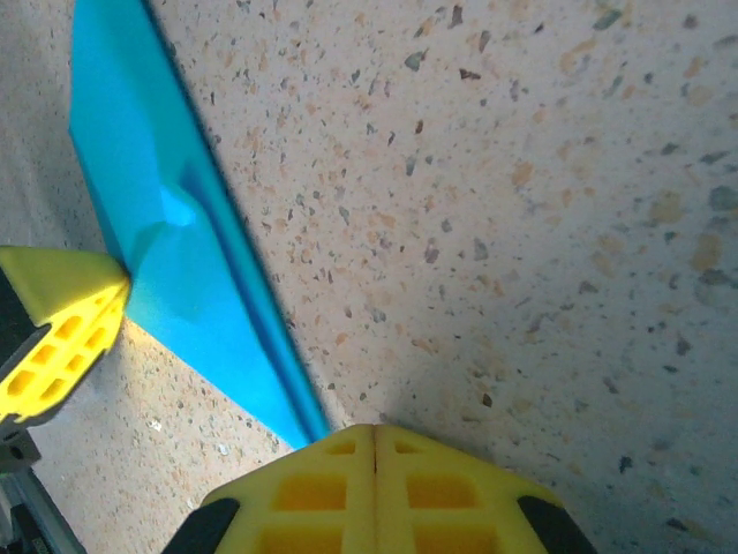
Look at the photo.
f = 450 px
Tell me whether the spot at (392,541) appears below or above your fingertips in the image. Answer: The spot at (392,541) appears below the fingertips in the image.
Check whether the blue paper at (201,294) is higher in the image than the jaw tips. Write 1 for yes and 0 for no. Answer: 1.
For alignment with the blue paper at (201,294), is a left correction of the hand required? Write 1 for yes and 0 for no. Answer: 1
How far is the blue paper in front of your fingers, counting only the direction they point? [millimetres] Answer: 58 millimetres in the pointing direction.
